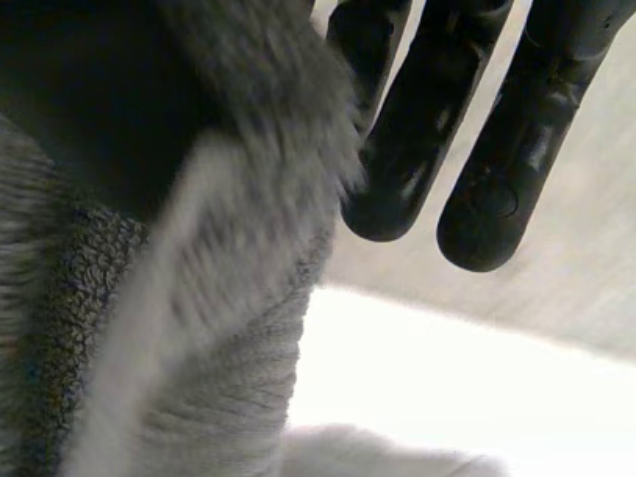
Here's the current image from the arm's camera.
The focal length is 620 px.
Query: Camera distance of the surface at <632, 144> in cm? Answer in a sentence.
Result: From the look of it, the surface at <632, 144> is 56.7 cm from the camera.
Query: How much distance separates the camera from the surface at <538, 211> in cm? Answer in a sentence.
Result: The camera sees the surface at <538, 211> at a depth of 59.7 cm.
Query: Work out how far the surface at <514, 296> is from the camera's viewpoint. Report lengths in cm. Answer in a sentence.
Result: The camera is separated from the surface at <514, 296> by 61.1 cm.
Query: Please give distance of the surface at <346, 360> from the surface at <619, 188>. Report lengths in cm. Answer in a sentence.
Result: From the surface at <346, 360> to the surface at <619, 188> it is 31.9 cm.
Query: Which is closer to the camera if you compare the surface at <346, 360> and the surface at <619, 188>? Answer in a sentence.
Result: Of the two, the surface at <346, 360> and the surface at <619, 188>, the one nearest the camera is the surface at <346, 360>.
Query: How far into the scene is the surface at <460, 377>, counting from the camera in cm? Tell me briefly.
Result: The surface at <460, 377> sits 45.0 cm from the camera.
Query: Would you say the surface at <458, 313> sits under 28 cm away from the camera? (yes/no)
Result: No
